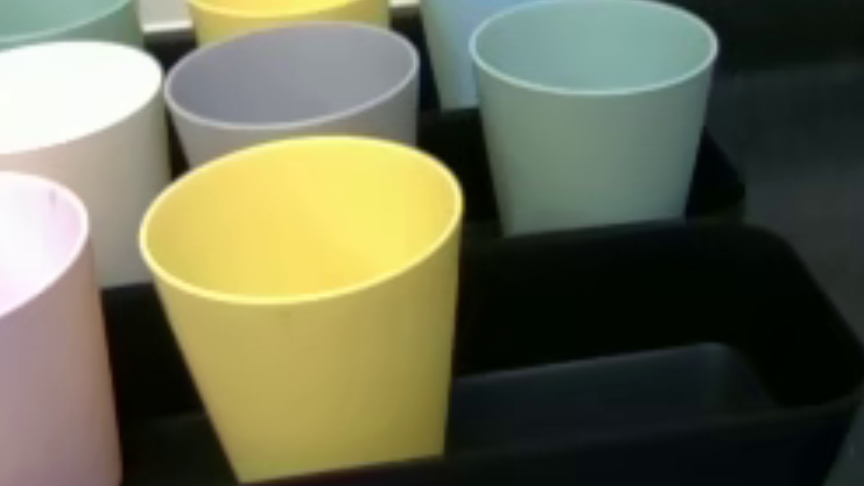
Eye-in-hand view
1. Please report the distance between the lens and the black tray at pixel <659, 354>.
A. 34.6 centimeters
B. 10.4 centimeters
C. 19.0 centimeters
A
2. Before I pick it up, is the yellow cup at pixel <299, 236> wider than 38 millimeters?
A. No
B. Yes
B
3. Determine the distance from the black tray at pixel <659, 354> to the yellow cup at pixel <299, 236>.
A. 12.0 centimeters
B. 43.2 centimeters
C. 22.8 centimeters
A
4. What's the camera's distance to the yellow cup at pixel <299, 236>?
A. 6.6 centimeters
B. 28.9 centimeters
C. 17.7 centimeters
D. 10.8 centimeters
B
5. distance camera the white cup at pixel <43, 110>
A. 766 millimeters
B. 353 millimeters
B
